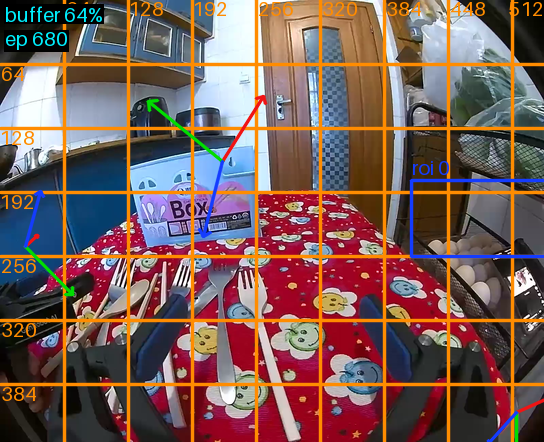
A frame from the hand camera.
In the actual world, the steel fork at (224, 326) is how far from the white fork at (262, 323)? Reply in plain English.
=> Close to 1.2 inches.
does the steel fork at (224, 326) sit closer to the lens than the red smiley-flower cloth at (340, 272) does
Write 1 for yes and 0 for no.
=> 1
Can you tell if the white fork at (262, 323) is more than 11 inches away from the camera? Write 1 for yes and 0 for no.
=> 0
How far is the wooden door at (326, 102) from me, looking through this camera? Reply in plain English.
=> 44.7 inches from the camera.
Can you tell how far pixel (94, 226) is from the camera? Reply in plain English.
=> I'd estimate 20.4 inches.
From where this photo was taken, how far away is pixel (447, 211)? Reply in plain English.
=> It's 23.5 inches away.
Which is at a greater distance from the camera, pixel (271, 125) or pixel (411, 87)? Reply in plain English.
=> Probably pixel (271, 125).
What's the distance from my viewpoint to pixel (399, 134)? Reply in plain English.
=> I'd estimate 42.4 inches.
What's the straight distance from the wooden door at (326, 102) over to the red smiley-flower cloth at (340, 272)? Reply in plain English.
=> Roughly 52.6 inches.
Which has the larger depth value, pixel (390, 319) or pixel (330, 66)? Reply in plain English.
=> Pixel (330, 66) sits farther back.
